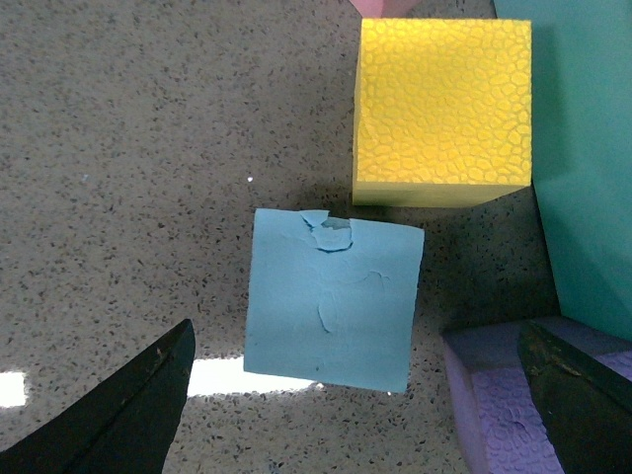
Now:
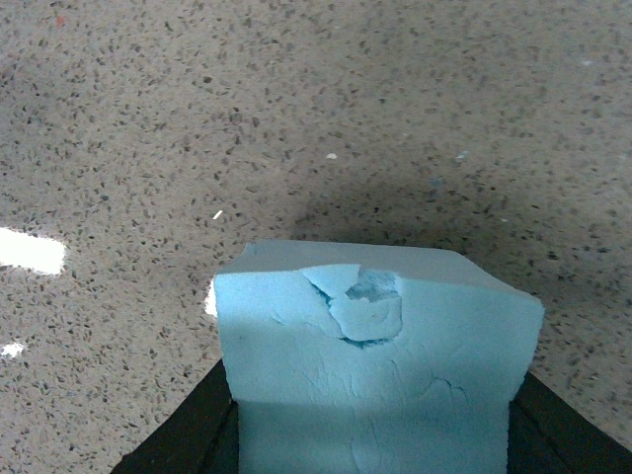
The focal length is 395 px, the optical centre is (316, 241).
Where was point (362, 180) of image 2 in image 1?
[30, 213]
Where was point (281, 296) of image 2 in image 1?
moved
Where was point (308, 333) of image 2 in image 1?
moved
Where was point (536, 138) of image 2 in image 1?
[129, 154]
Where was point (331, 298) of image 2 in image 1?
moved
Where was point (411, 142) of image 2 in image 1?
[54, 180]
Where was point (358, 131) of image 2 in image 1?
[20, 183]
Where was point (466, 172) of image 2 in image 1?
[93, 188]
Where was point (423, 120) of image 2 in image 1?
[58, 164]
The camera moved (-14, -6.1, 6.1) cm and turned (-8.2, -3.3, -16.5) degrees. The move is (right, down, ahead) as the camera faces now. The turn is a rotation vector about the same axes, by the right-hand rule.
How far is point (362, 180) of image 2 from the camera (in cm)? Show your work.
Same point in image 1: (30, 213)
Lens distortion: small
With the camera's turn undone = (30, 213) rotated by (8.2, 3.3, 16.5) degrees = (81, 81)
Shift in x = 81 − 362 = -281 px
Pixels from centre = 81 − 316 = -235 px
Depth = (focal length × move right − pixels from centre × move ahead) ÷ shift = (395 × (-14) − (-235) × 6.1) ÷ (-281) = (-5530 − (-1433.5)) ÷ (-281) = -4096.5 ÷ (-281) = 14.6 cm
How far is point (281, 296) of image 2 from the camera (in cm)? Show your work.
Same point in image 1: it moved, so can't triangulate
Depth by eye ≈ 7.1 cm
